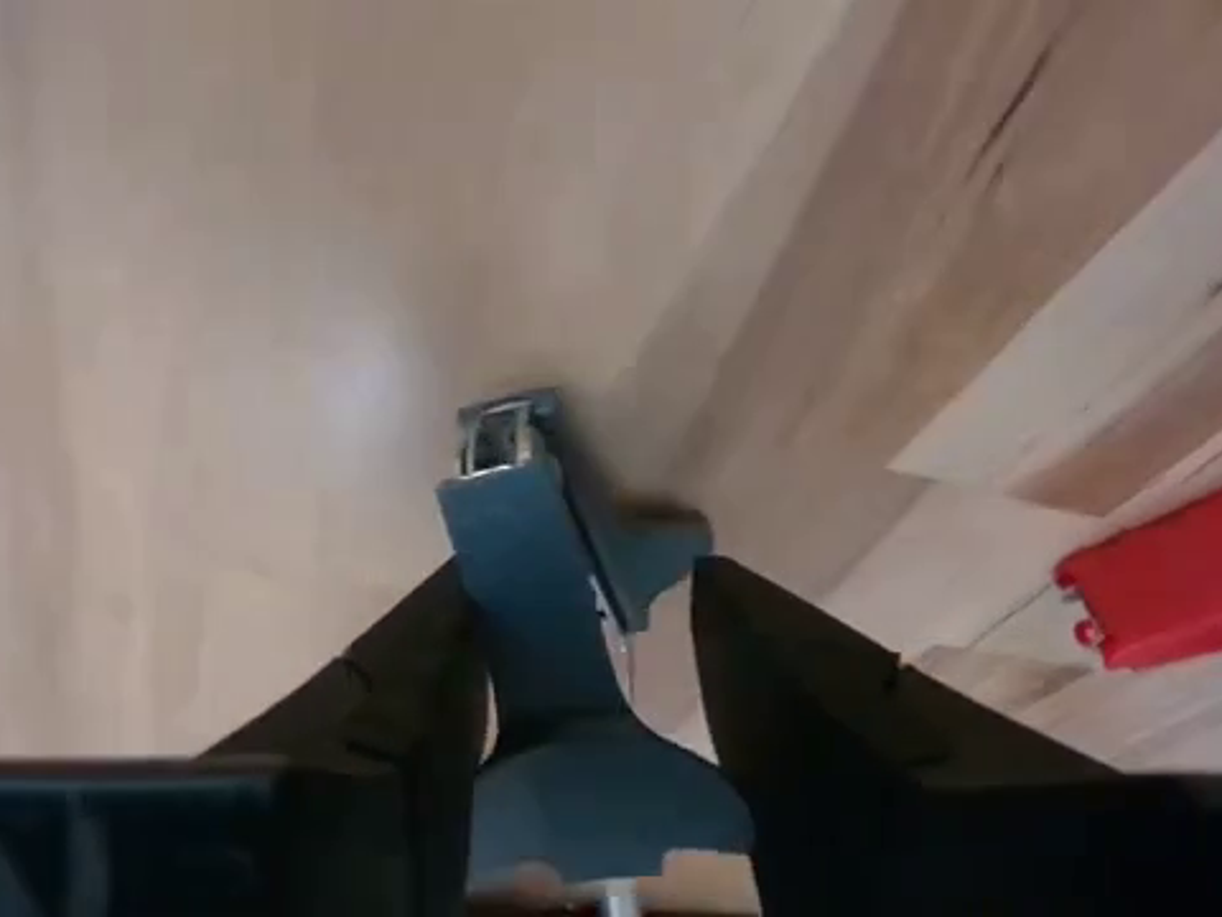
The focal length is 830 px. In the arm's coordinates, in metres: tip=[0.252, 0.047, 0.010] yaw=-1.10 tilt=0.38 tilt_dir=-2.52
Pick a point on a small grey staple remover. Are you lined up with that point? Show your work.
Small grey staple remover: pixel (540, 599)
Where the gripper would land: (597, 608)
Gap right in the image ~ -0.008 m
Gap up in the image ~ 0.015 m
Image right, in the arm's axes = (cos(yaw), sin(yaw)) = (cos(-1.10), sin(-1.10)) = (0.454, -0.891)
Image up, in the arm's axes = (-sin(yaw), cos(yaw)) = (0.891, 0.454)
Move = gap right * image right + gap up * image up = -0.008 * (0.454, -0.891) + 0.015 * (0.891, 0.454) = (0.010, 0.014) m
Target = tip + move = (0.252, 0.047) + (0.010, 0.014) = (0.262, 0.061) m
Length of the move = sqrt(0.010**2 + 0.014**2) = 0.017 m
Lined up (within 0.02 m)? 0.017 < 0.02, so yes
